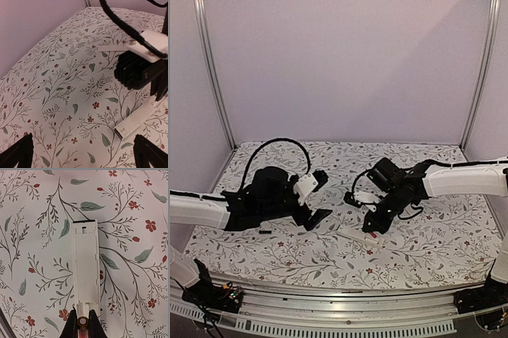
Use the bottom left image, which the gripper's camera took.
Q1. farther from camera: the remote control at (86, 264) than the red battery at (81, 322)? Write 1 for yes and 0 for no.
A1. 1

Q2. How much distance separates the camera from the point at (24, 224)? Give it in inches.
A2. Roughly 6.3 in from the viewpoint.

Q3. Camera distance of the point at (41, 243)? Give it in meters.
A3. Looks like 0.156 m.

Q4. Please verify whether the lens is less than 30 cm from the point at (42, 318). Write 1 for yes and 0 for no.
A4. 1

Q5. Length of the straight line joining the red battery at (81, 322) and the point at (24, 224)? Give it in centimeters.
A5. Roughly 15.2 cm.

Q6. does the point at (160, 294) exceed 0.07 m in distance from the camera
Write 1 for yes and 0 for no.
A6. 1

